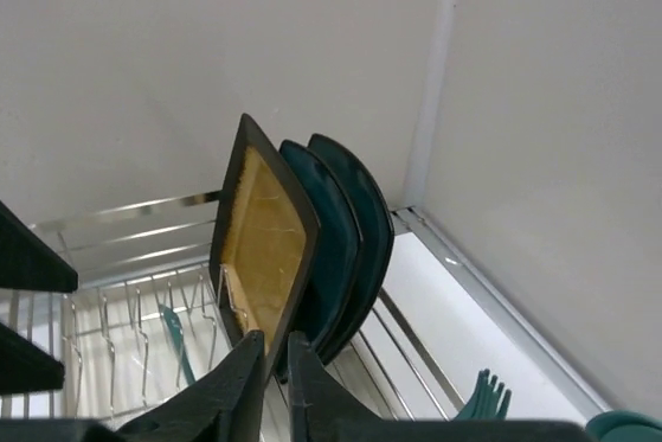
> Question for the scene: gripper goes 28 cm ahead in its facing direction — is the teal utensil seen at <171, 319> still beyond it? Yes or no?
No.
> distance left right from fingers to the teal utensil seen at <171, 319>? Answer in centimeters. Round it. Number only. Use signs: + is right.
-13
